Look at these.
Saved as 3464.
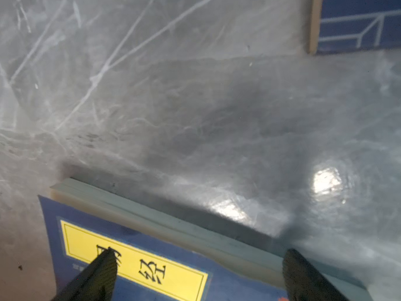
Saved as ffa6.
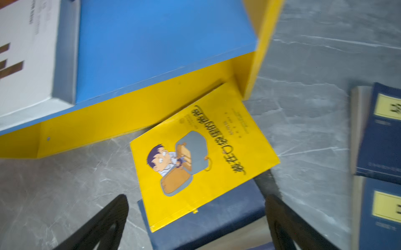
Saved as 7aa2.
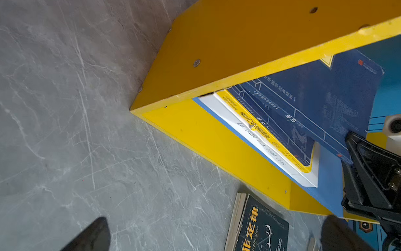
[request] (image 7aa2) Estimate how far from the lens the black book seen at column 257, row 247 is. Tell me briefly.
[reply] Estimated at 0.488 metres.
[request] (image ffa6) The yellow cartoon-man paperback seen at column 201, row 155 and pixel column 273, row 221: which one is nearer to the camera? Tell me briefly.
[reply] Pixel column 273, row 221 is closest.
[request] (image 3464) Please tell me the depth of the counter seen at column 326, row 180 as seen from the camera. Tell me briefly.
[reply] 0.093 metres from the camera.
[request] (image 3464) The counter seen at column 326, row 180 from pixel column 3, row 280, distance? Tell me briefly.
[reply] roughly 0.280 metres
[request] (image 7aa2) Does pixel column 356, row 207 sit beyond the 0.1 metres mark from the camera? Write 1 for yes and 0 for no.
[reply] 1
